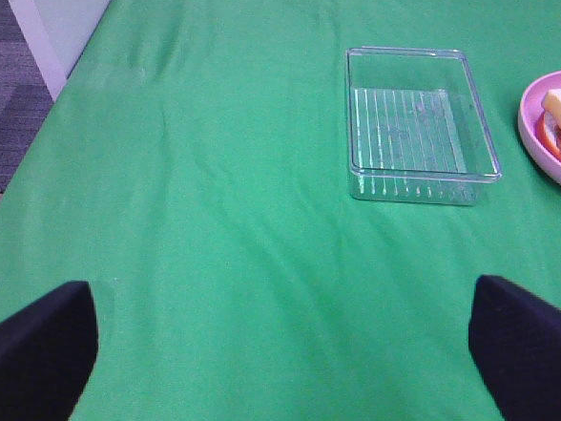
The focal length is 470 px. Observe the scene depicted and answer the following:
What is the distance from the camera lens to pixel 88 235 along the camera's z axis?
42.9 cm

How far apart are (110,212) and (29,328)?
36.9 centimetres

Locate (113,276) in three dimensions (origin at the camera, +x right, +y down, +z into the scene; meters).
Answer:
(-0.142, 0.055, 0.405)

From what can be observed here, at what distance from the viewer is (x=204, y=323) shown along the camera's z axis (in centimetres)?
38.2

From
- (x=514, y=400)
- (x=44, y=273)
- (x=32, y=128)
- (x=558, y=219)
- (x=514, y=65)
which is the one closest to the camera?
(x=514, y=400)

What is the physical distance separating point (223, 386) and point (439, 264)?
0.208 meters

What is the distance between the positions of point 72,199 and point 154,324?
0.517ft

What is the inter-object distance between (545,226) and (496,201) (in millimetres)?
47

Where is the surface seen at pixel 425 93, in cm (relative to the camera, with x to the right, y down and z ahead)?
(17.4, -14.0, 55.8)

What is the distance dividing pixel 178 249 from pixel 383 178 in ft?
0.667

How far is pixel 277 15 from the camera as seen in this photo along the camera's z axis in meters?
0.655

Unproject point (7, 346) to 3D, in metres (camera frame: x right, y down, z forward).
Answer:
(-0.049, 0.024, 0.087)

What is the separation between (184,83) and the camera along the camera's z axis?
1.842 ft

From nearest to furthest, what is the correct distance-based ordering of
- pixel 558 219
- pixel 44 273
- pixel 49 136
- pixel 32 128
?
pixel 44 273, pixel 558 219, pixel 49 136, pixel 32 128

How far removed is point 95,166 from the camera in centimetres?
47.9

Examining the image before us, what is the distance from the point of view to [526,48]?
2.020 ft

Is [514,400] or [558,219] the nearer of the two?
[514,400]

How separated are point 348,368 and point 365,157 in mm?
221

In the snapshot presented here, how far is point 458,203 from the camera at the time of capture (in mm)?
457

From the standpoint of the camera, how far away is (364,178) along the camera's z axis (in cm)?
45.7

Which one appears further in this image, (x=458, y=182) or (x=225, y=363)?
(x=458, y=182)

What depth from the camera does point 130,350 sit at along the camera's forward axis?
36.8 cm

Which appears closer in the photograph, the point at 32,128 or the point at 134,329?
the point at 134,329
